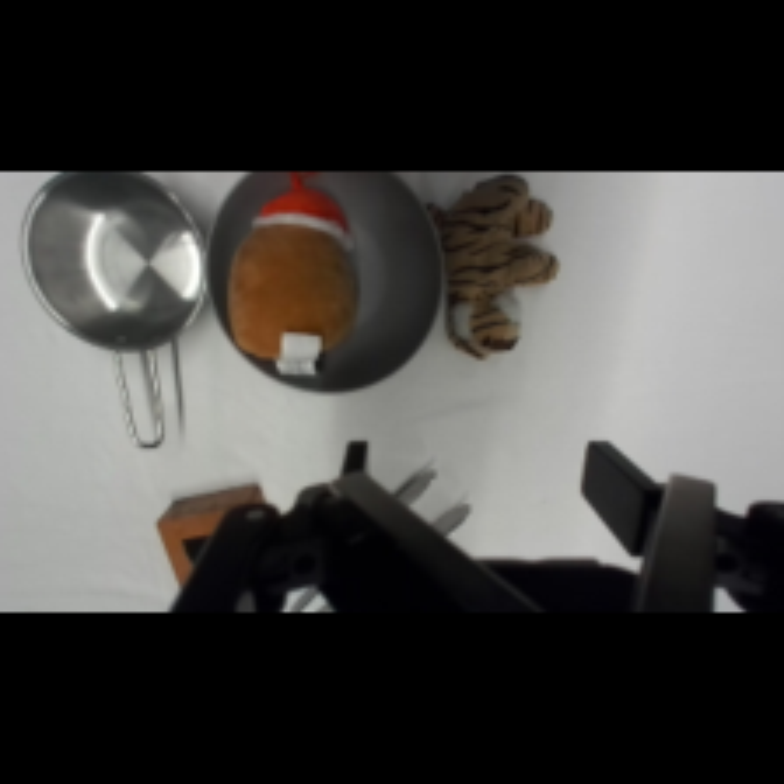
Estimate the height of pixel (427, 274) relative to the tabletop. 3.6cm
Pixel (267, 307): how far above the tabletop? 8.8cm
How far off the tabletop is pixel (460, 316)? 4.5cm
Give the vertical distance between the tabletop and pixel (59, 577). 0.0cm
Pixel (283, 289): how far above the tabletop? 8.7cm
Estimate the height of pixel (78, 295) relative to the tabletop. 1.9cm
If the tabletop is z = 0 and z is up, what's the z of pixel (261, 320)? 8.7cm
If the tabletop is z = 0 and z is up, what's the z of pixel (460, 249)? 4.5cm
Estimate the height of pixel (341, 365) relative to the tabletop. 3.0cm
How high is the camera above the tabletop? 39.3cm
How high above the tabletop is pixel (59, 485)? 0.0cm
